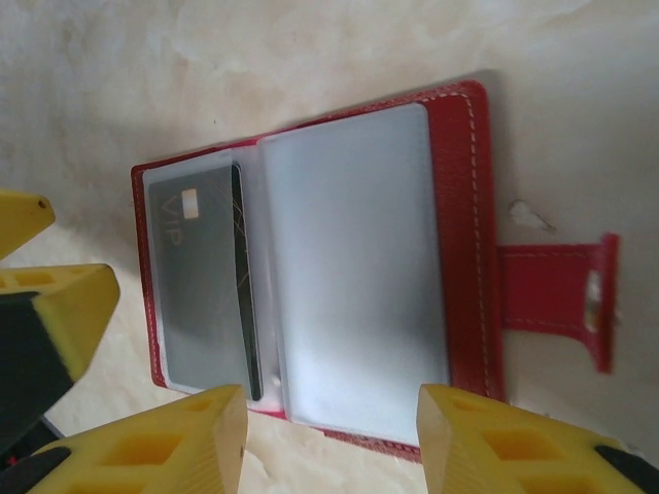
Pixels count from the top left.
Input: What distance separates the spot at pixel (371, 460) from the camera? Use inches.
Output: Approx. 5.2 inches.
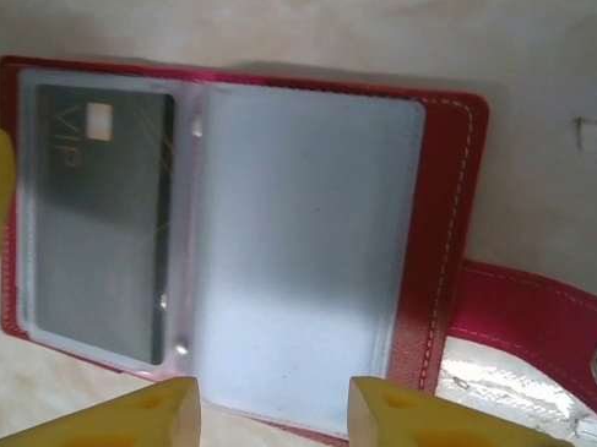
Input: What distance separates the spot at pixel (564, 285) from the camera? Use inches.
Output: Approx. 4.7 inches.
